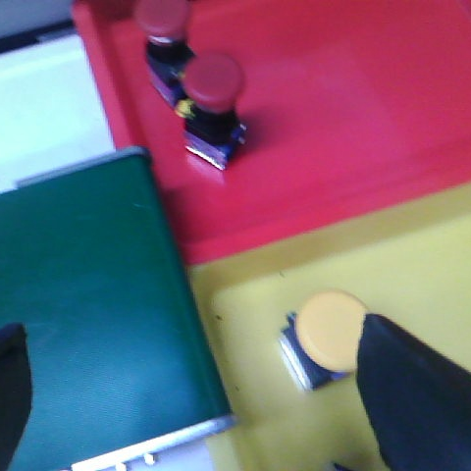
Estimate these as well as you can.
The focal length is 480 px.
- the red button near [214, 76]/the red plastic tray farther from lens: the red plastic tray
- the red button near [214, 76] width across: 3.7 cm
